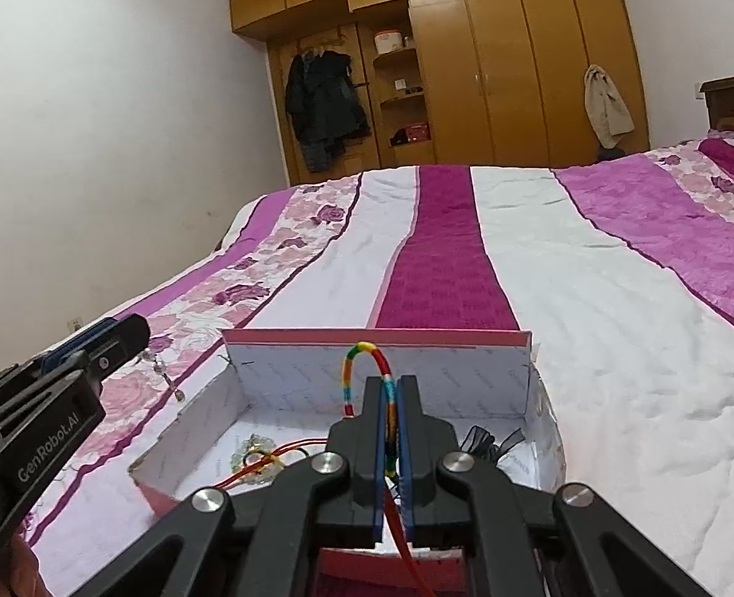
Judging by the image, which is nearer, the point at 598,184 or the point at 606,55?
the point at 598,184

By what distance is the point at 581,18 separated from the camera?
180.4 centimetres

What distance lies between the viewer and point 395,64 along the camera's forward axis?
8.889 ft

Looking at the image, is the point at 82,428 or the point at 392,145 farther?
the point at 392,145

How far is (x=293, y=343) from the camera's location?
322 millimetres

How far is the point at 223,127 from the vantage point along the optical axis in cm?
245.9

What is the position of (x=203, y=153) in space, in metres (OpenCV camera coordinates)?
(-1.095, -0.952, 2.280)

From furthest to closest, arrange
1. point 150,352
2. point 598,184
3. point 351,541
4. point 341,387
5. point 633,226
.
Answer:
point 598,184, point 633,226, point 150,352, point 341,387, point 351,541

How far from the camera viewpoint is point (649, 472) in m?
0.188

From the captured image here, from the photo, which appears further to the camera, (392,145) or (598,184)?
(392,145)

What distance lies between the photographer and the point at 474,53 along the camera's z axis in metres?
2.128

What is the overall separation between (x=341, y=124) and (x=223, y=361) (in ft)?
9.473

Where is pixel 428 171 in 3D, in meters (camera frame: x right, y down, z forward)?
(0.205, -0.429, 1.250)

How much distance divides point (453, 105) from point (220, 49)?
1.814 meters

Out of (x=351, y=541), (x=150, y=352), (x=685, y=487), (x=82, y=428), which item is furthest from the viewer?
(x=150, y=352)

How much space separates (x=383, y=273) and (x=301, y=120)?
282.8 centimetres

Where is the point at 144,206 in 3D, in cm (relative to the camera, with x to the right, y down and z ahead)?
(-122.1, -49.2, 182.0)

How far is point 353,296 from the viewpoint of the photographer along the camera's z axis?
596mm

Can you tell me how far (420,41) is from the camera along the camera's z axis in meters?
2.184

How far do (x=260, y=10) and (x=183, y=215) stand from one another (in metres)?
1.787

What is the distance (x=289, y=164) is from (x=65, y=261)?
2337 millimetres

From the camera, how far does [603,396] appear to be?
27.0 centimetres

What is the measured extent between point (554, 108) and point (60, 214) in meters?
2.892
